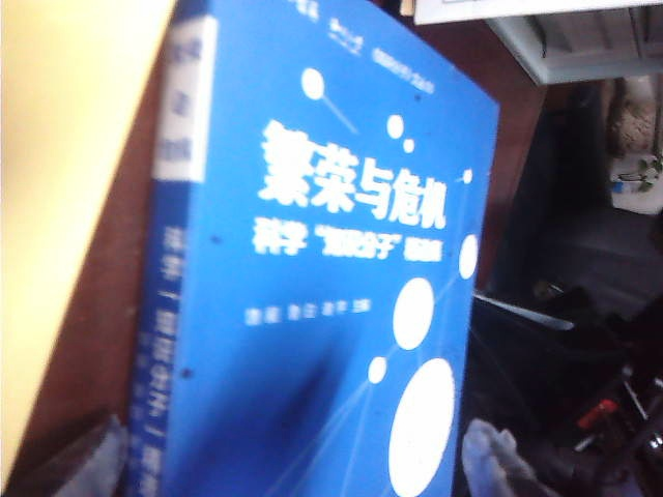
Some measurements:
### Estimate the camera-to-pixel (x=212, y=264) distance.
0.103 m

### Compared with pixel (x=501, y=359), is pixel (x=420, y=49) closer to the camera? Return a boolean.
true

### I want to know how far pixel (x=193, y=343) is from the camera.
0.101 m

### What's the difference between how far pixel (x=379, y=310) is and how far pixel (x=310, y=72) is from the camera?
0.038 m

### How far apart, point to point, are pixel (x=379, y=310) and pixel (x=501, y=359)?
0.108 m

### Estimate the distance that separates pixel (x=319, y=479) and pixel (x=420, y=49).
0.146 m

